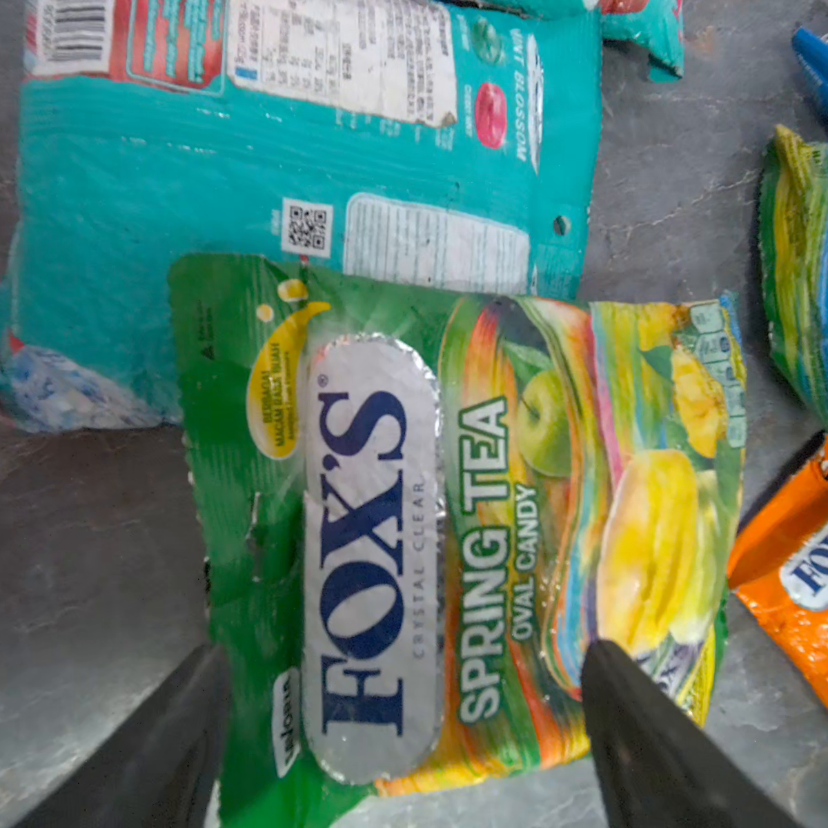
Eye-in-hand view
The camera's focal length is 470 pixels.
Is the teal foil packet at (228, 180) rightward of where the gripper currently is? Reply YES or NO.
NO
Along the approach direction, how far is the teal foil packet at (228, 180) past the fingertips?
roughly 6.0 cm
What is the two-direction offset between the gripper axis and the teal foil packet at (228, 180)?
left 3.8 cm, up 8.3 cm
